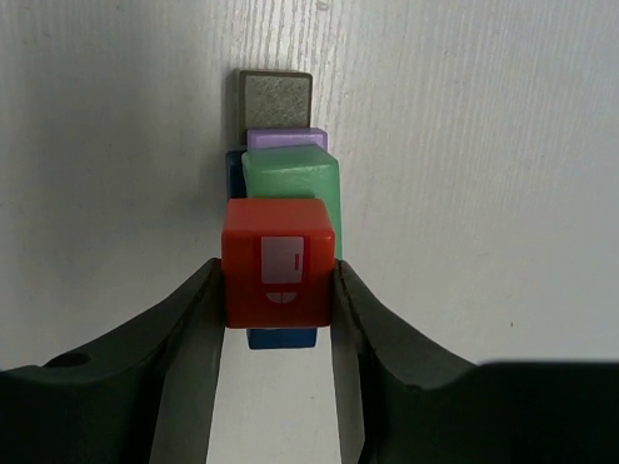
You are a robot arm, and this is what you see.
The left/right displacement of the blue block located at <279, 339> relative to the tool tip is 0.1 in to the left.
Right now, the red block located at <279, 240> is 0.9 in from the gripper tips.
Along the gripper's pointing direction, the dark grey block located at <273, 99> lies ahead of the fingertips by 3.0 in.
Looking down the gripper's axis, the fingertips are behind the blue block located at <279, 339> by 0.4 in.
The left-right offset of the dark grey block located at <273, 99> with respect to the end effector is 0.2 in to the left.
